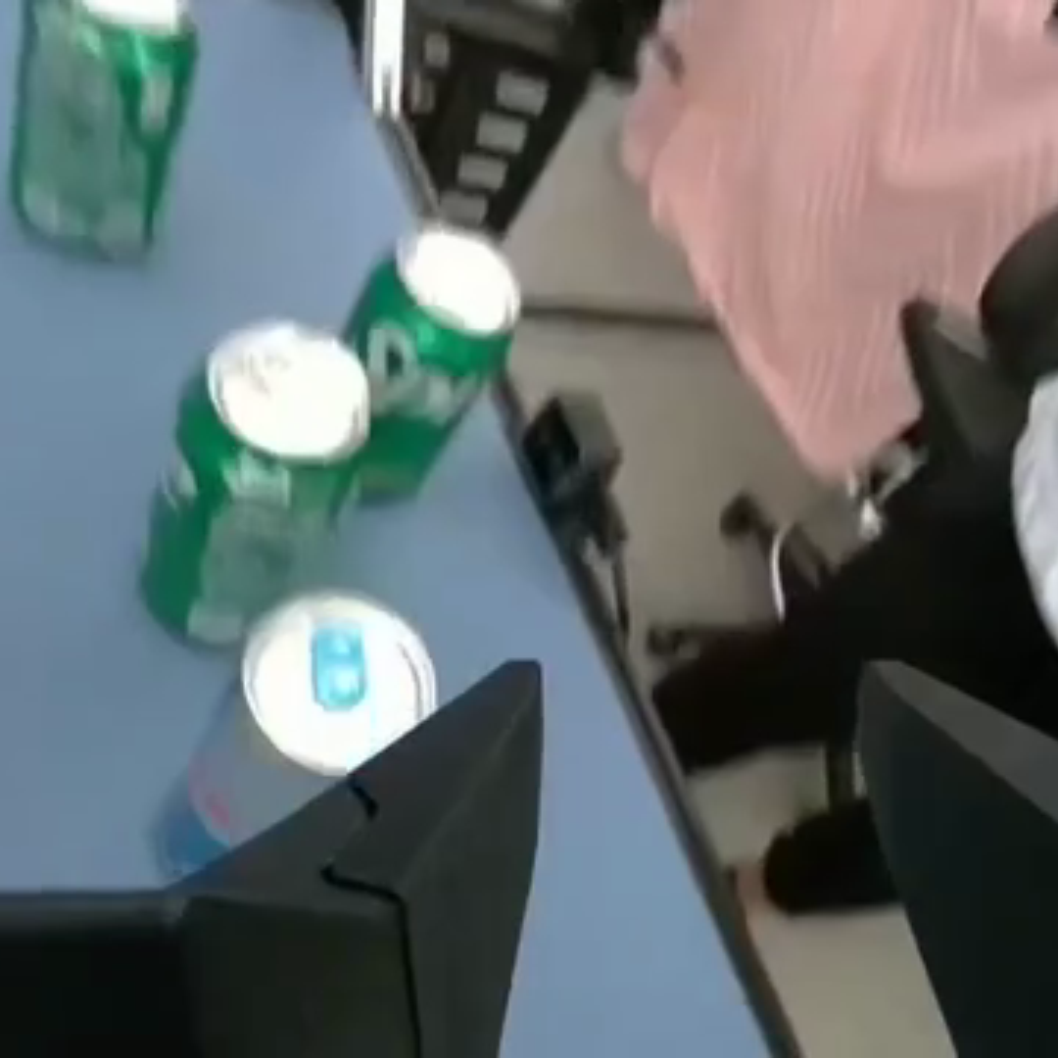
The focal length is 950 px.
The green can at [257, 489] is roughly 5.6 cm across.
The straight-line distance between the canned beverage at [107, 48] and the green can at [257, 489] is 20.4 cm.
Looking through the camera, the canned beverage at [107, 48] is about 37.0 cm away.
